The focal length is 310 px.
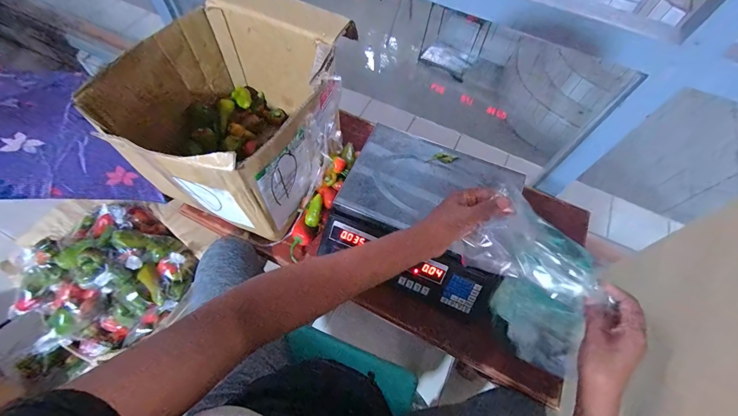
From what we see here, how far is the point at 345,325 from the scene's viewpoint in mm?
1002

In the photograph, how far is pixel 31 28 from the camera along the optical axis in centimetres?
120.2

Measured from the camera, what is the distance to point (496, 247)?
1.341 feet

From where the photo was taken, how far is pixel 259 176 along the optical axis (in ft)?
1.64

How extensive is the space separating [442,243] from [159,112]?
2.122 ft

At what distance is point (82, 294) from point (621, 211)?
1.62m

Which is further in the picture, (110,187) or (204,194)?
(110,187)

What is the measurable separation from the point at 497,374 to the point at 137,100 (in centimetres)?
85.6

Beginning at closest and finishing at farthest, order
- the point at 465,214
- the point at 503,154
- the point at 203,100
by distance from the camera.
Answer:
the point at 465,214 < the point at 203,100 < the point at 503,154

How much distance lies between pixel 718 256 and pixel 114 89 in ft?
3.00

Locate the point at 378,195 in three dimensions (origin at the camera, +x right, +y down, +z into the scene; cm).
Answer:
(1.9, -2.5, 60.6)

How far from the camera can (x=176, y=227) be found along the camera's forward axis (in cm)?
76.3

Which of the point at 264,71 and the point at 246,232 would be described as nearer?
the point at 246,232

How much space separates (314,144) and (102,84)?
0.36 meters

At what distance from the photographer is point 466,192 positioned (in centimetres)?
41.4

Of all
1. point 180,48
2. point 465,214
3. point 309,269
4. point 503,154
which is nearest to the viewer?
point 309,269

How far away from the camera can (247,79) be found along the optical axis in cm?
76.7

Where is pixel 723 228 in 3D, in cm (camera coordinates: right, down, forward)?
(42.8, 2.5, 37.5)

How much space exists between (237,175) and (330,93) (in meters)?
0.26

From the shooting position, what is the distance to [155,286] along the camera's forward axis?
0.69 metres

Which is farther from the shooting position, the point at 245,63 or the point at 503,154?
the point at 503,154

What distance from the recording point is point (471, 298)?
0.59 meters

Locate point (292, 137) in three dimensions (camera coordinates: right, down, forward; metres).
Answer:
(-0.129, -0.119, 0.528)
